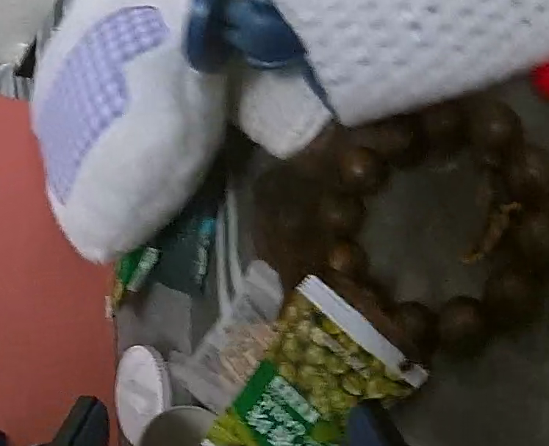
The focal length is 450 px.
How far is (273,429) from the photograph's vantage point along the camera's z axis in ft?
0.509

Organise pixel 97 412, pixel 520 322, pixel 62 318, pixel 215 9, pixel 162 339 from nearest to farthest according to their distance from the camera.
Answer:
pixel 97 412 → pixel 520 322 → pixel 215 9 → pixel 162 339 → pixel 62 318

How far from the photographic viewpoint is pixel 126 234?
0.636ft

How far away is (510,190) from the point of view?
127 mm

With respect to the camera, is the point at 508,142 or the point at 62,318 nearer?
the point at 508,142

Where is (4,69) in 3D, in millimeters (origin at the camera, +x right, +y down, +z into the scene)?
(-437, -273, 625)

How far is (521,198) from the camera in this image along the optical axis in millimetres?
123

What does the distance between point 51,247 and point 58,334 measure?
6.5cm

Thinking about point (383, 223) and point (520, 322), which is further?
point (383, 223)

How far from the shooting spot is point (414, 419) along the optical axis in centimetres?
13.7

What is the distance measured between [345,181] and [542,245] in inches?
3.06

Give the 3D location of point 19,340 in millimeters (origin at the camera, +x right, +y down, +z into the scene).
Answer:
(-174, 78, 266)

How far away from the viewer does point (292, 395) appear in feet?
0.505

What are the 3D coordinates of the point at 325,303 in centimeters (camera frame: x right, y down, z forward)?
(1.8, 2.7, 15.1)

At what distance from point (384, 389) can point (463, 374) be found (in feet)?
0.091

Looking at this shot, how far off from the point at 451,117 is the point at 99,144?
0.130m

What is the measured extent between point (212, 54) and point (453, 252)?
0.112 metres

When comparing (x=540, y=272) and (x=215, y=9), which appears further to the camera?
(x=215, y=9)

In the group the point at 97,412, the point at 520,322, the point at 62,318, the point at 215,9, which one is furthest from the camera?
the point at 62,318

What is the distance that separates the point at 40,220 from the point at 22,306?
2.59 inches

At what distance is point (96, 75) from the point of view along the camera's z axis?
0.560ft

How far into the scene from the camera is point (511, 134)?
123 millimetres

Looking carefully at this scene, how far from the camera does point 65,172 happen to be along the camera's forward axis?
0.185 m
